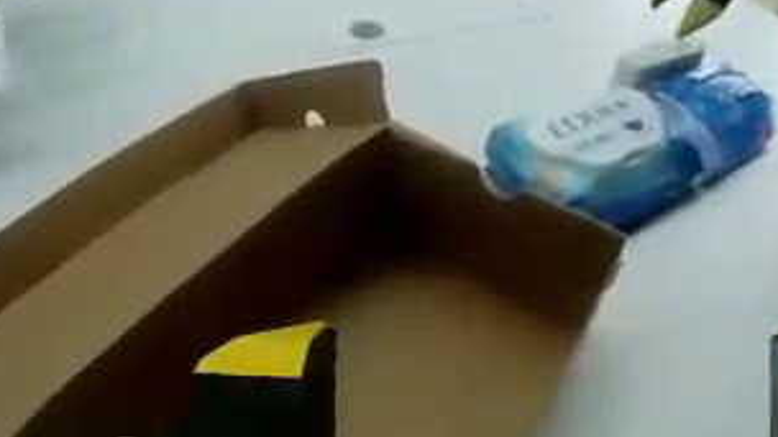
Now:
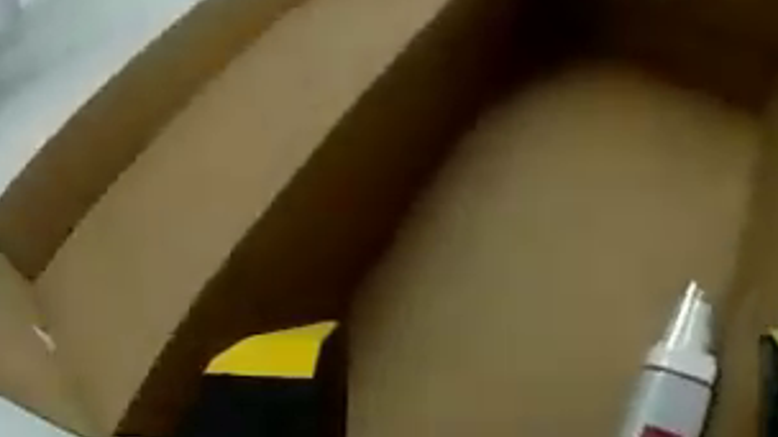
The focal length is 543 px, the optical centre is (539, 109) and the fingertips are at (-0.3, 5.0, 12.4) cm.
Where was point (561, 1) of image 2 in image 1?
[400, 208]
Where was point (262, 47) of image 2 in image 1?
[157, 203]
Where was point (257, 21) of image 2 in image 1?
[163, 177]
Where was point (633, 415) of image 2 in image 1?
out of view
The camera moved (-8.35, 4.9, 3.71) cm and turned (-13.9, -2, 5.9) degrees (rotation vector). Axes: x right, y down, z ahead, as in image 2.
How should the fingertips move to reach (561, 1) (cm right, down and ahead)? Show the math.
Same point in image 1: (400, 208)
Lens distortion: small
Without the rotation = (400, 208) rotated by (13.9, 2, -5.9) degrees = (426, 88)
Disparity in x = 426 - 561 = -135 px
Pixels from centre = 426 - 539 = -113 px
Depth = (focal length * move right - pixels from centre * move ahead) / disparity = (543 * (-8.35) - (-113) * 3.71) / (-135) = (-4534.05 - (-419.23)) / (-135) = -4114.82 / (-135) = 30.5 cm
Right of the camera ~ 1.3 cm
Down from the camera ~ -6.2 cm
Offset = (right, down, depth) - fingertips = (1.3, -6.2, 30.5) - (-0.3, 5.0, 12.4) = (1.6, -11.2, 18.1) cm
Between the fingers? no
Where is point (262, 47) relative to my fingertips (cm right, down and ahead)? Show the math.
Same point in image 1: (157, 203)
Lens distortion: too large to triangulate
Depth ~ 26.1 cm
Right of the camera ~ -14.8 cm
Down from the camera ~ -3.3 cm
Offset = (right, down, depth) - fingertips = (-14.8, -3.3, 26.1) - (-0.3, 5.0, 12.4) = (-14.5, -8.3, 13.7) cm
Between the fingers? no
